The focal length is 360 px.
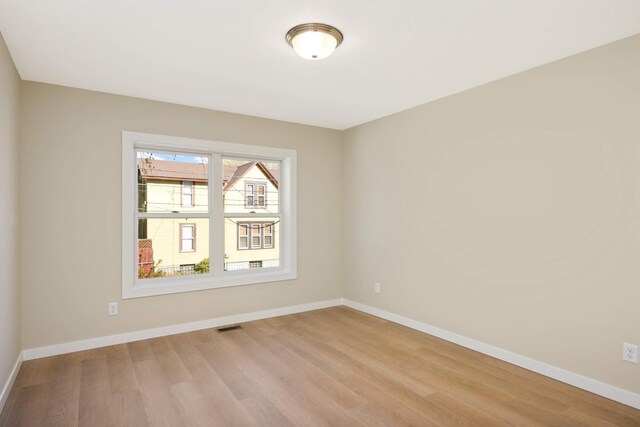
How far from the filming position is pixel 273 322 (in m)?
4.22

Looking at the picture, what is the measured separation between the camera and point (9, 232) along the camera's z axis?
264 cm

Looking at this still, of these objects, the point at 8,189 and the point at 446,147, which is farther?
the point at 446,147

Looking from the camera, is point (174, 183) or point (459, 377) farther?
point (174, 183)

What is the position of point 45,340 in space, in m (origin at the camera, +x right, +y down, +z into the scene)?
(-2.42, 1.12, 3.20)

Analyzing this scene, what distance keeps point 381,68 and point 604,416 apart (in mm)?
2829

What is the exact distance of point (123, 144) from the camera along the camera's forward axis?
354cm

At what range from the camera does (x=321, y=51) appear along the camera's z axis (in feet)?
7.88

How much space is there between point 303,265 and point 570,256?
2.92 metres

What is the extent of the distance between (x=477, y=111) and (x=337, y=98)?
1332mm

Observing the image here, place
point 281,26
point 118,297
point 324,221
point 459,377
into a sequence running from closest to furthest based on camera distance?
point 281,26, point 459,377, point 118,297, point 324,221

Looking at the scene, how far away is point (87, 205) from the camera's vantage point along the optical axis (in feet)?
11.1

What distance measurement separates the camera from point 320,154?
4.87 meters

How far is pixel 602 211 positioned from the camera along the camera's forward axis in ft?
8.32

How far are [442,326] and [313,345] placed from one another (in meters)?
1.32

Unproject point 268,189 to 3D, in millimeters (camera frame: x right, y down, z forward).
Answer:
(-662, -309, 4668)

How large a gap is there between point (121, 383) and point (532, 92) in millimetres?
3910

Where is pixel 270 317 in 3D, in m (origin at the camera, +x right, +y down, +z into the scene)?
(-0.60, 1.26, 4.41)

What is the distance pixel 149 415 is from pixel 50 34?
2.53 meters

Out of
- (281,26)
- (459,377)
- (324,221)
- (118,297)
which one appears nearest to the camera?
(281,26)

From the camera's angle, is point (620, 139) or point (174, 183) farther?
point (174, 183)

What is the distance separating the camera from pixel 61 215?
129 inches

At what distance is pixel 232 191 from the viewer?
4.38 m
